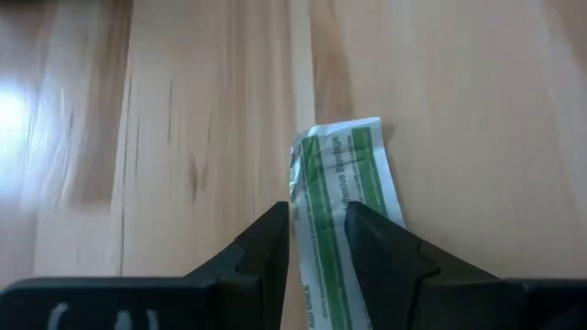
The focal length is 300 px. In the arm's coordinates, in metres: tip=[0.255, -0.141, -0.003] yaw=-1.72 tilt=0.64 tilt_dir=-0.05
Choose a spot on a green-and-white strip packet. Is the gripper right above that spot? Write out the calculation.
Green-and-white strip packet: at (344, 187)
Where the gripper would land: (323, 220)
Gap right in the image: about 0.007 m
Gap up in the image: about 0.008 m
Image right, in the arm's axes = (cos(yaw), sin(yaw)) = (cos(-1.72), sin(-1.72)) = (-0.149, -0.989)
Image up, in the arm's axes = (-sin(yaw), cos(yaw)) = (0.989, -0.149)
Move = gap right * image right + gap up * image up = 0.007 * (-0.149, -0.989) + 0.008 * (0.989, -0.149) = (0.007, -0.008) m
New position = tip + move = (0.255, -0.141) + (0.007, -0.008) = (0.262, -0.149) m
Length of the move = sqrt(0.007^2 + (-0.008)^2) = 0.011 m
Lined up (within 0.02 m)? 0.011 < 0.02, so yes
